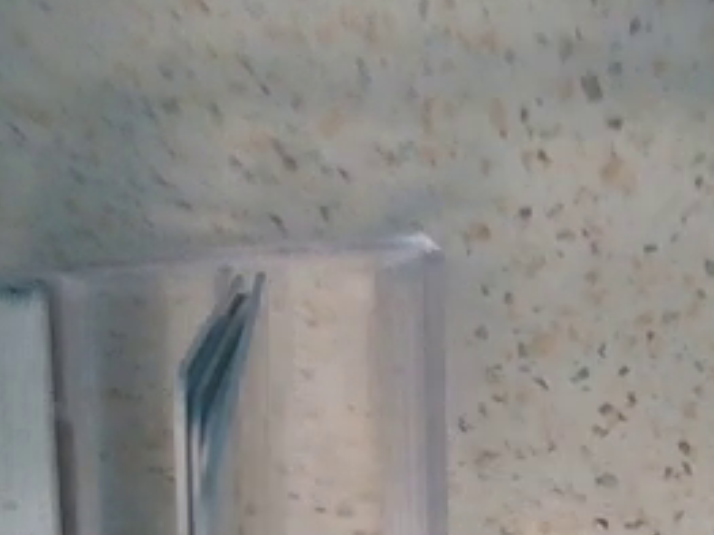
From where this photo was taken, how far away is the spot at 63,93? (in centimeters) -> 23.3 centimeters or so.
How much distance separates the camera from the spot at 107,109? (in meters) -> 0.231 meters or so.
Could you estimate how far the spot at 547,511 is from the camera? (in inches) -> Depth: 8.2 inches.
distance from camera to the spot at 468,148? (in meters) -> Maybe 0.214 meters.
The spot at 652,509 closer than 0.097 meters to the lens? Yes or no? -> No.
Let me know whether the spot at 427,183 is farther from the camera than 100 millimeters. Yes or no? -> Yes.
